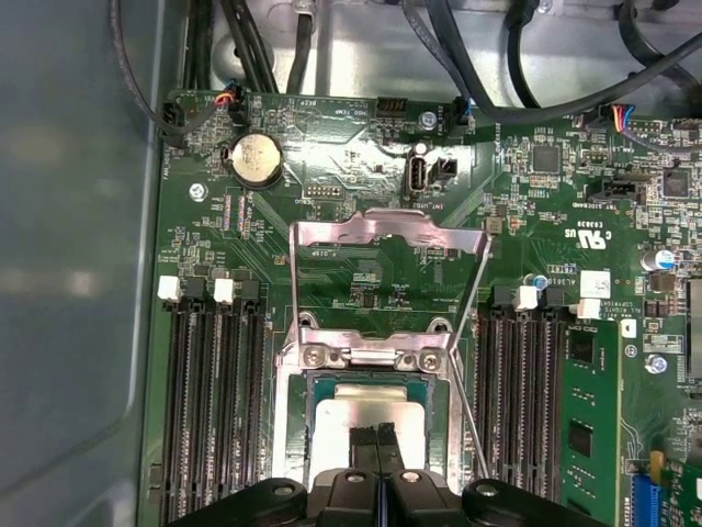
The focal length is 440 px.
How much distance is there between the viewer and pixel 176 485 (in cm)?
17.0

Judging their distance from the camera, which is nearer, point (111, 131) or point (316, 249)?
point (111, 131)

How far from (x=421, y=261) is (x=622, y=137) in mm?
105

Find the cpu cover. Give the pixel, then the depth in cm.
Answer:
(330, 233), 12.9 cm

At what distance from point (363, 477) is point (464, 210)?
0.115m

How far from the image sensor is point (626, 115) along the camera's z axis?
169 mm

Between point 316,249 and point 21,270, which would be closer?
point 21,270

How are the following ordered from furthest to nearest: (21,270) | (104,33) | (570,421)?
(570,421), (104,33), (21,270)

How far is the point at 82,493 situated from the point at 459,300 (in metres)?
0.150

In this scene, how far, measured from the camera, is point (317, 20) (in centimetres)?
20.1

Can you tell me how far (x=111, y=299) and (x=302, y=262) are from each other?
7.1cm

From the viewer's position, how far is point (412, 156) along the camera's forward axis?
0.175 metres

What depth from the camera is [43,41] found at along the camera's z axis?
110 mm

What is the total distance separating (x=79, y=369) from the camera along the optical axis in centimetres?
13.3

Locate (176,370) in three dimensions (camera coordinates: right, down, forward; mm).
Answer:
(-69, 41, 172)

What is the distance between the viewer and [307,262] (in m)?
0.180

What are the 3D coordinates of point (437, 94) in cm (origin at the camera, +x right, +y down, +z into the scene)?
(4.1, -8.0, 20.0)

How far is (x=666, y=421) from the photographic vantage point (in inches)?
7.12
